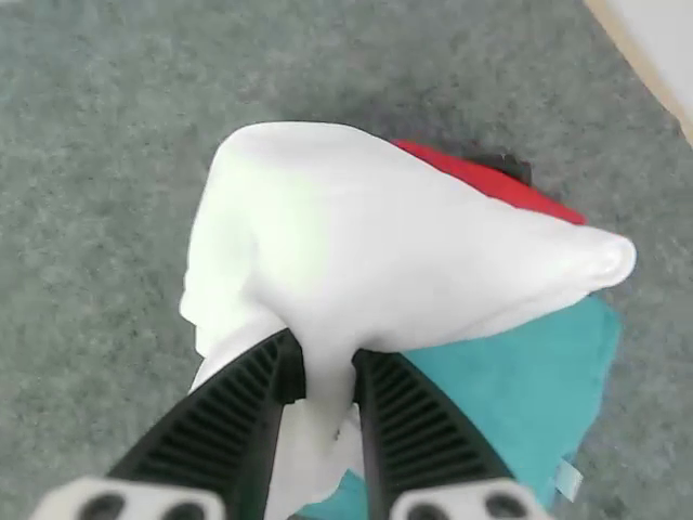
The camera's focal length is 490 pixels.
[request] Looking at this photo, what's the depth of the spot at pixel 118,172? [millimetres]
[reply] 322 mm
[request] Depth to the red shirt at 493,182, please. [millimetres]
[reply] 290 mm
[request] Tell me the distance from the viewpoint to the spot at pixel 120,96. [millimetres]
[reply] 334 mm
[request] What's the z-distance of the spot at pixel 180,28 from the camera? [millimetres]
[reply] 350 mm
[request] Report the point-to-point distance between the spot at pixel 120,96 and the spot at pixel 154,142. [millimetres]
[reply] 41 mm
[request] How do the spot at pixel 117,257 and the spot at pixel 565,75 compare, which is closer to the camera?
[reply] The spot at pixel 117,257
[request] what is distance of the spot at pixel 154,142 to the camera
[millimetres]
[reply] 329 mm
